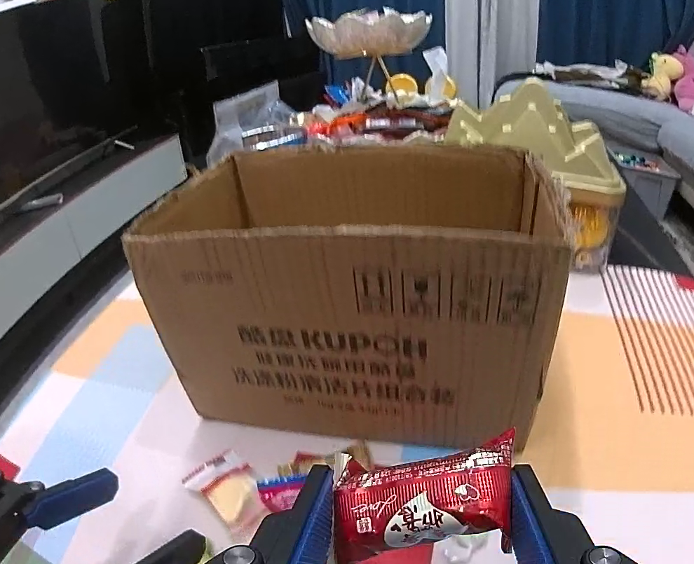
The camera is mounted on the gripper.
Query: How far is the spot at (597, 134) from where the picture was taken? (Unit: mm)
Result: ~360mm
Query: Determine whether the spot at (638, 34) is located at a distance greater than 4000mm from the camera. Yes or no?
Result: no
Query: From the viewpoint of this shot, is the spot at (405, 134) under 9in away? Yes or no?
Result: no
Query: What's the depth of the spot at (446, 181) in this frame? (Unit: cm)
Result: ~30.0cm
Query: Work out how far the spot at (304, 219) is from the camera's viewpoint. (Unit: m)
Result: ~0.347m
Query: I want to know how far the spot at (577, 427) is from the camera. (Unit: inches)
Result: ~9.7in
